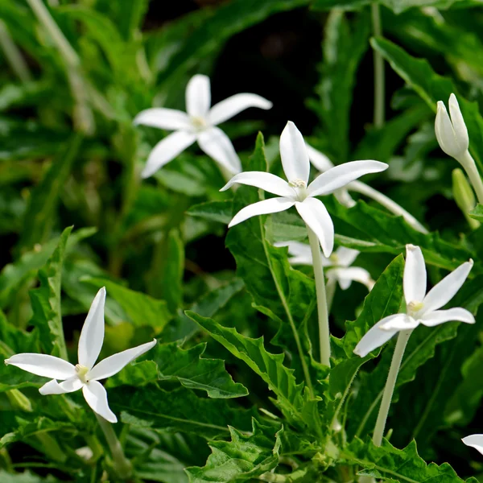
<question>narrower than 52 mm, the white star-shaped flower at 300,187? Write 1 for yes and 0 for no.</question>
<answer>0</answer>
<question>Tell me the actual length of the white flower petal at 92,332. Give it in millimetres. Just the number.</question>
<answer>38</answer>
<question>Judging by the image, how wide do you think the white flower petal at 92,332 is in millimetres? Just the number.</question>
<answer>10</answer>
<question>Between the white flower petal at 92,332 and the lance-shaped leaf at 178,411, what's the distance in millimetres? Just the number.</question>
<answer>74</answer>
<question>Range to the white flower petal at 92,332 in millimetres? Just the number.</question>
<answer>488</answer>
